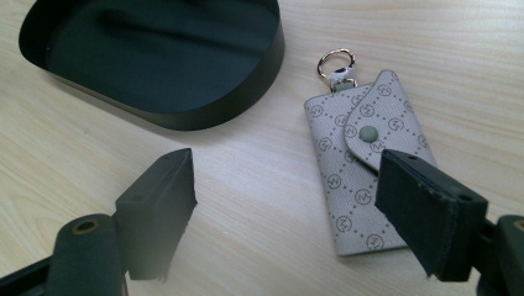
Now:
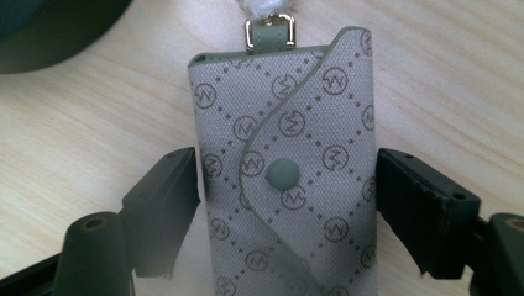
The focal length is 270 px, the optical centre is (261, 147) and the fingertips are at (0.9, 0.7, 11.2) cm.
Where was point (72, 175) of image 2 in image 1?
[229, 181]
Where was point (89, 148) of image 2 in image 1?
[241, 163]
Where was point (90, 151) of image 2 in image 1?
[242, 164]
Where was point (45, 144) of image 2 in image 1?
[214, 164]
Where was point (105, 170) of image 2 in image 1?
[251, 175]
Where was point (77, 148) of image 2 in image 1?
[234, 164]
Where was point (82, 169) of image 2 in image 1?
[235, 176]
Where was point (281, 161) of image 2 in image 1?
[366, 127]
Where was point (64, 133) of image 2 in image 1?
[227, 156]
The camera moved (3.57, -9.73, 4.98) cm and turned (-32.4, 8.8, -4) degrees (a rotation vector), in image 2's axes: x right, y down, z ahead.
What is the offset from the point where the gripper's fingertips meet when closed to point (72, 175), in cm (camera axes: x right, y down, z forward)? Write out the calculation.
In image 1: (229, 181)
Lens distortion: small
Without the rotation = (229, 181) rotated by (32.4, -8.8, 4) degrees = (182, 14)
Disparity in y = 14 − 175 = -161 px
Pixels from centre = 14 − 147 = -133 px
Depth = (focal length × move down − pixels from centre × move ahead) / disparity = (270 × (-9.73) − (-133) × 4.98) / (-161) = (-2627.1 − (-662.34)) / (-161) = -1964.76 / (-161) = 12.2 cm
Right of the camera ≈ -8.7 cm
Down from the camera ≈ 1.3 cm
Offset = (right, down, depth) − fingertips = (-8.7, 1.3, 12.2) − (0.9, 0.7, 11.2) = (-9.6, 0.6, 1.0) cm
Is that point where the fingertips would close? no
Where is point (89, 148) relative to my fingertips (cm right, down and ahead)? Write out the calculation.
In image 1: (241, 163)
Lens distortion: small
Without the rotation = (241, 163) rotated by (32.4, -8.8, 4) degrees = (196, -8)
Disparity in y = -8 − 148 = -156 px
Pixels from centre = -8 − 147 = -155 px
Depth = (focal length × move down − pixels from centre × move ahead) / disparity = (270 × (-9.73) − (-155) × 4.98) / (-156) = (-2627.1 − (-771.9)) / (-156) = -1855.2 / (-156) = 11.9 cm
Right of the camera = (x − centre x) × depth / focal length = (89 − 261) × 11.9 / 270 = -7.6 cm
Down from the camera = (y − centre y) × depth / focal length = (148 − 147) × 11.9 / 270 = 0.0 cm
Offset = (right, down, depth) − fingertips = (-7.6, 0.0, 11.9) − (0.9, 0.7, 11.2) = (-8.5, -0.7, 0.7) cm
Is that point where the fingertips would close? no
